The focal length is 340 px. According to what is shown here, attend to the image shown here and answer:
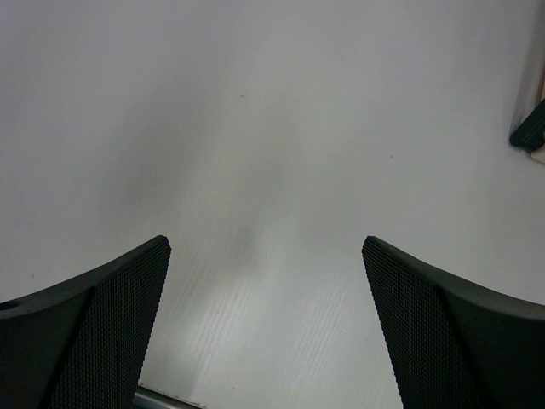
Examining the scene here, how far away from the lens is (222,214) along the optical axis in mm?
324

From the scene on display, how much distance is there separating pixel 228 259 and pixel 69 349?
24.4cm

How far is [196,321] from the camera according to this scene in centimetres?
31.3

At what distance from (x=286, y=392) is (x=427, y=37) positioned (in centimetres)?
42.0

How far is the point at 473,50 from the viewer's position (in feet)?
1.31

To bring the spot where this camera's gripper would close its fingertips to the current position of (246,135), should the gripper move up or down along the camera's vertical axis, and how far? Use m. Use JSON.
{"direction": "up", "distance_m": 0.089}

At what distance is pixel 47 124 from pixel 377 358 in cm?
39.3

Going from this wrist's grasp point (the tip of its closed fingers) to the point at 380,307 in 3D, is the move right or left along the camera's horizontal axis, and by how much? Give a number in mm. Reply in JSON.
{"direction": "right", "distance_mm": 47}

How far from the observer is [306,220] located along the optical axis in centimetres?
34.1

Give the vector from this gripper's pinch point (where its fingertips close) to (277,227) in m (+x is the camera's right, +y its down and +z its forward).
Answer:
(0.007, 0.002, 0.185)

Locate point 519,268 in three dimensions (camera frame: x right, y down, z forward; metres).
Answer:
(0.290, 0.074, 0.390)

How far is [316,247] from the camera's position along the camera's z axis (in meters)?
0.34

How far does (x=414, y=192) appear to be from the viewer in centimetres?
36.9

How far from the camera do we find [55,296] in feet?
0.28

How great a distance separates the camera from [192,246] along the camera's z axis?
0.32 metres

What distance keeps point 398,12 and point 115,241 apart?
0.39 m

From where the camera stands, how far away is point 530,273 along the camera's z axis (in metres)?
0.39

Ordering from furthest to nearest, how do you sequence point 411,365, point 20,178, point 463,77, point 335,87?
point 463,77 > point 335,87 > point 20,178 > point 411,365

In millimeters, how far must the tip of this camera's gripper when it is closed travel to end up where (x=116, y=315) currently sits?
67

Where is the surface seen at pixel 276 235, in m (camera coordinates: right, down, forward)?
(0.003, 0.029, 0.334)

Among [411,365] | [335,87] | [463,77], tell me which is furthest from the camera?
[463,77]

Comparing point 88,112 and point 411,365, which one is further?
point 88,112

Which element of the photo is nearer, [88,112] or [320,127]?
[88,112]

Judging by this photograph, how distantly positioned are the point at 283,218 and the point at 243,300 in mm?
88

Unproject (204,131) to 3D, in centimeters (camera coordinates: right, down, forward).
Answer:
(-6.7, -7.3, 32.6)

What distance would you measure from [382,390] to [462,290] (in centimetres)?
31.7

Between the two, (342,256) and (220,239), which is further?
(342,256)
